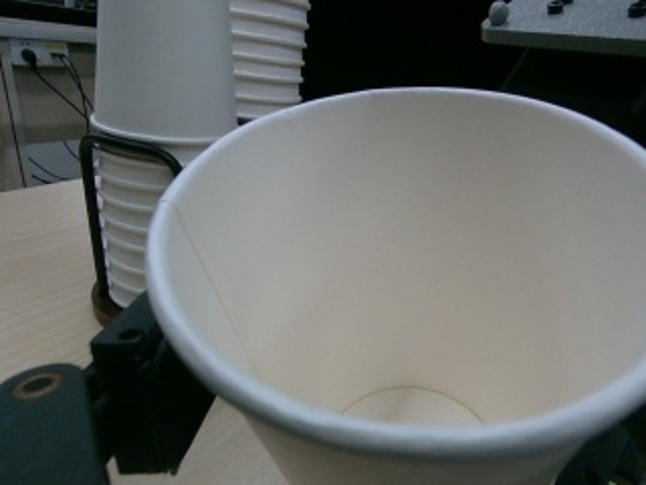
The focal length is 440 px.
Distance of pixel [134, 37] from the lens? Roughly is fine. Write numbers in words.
two hundred forty-one millimetres
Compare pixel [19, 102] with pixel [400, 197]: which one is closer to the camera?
pixel [400, 197]
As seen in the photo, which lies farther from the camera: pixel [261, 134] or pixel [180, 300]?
pixel [261, 134]
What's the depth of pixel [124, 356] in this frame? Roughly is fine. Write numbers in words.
seventy-one millimetres
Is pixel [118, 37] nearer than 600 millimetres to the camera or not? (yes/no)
yes
